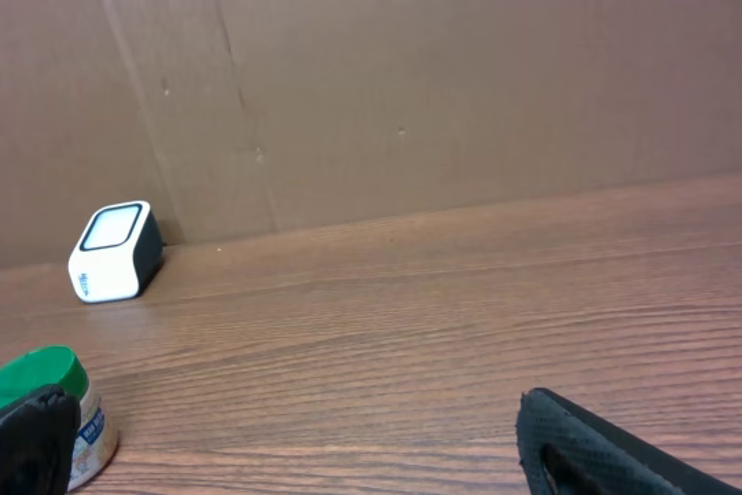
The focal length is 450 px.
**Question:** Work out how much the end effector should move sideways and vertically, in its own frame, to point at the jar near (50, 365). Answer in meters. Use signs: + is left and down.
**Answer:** 0.18, 0.13

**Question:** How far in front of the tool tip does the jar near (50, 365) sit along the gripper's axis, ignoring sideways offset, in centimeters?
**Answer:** 18

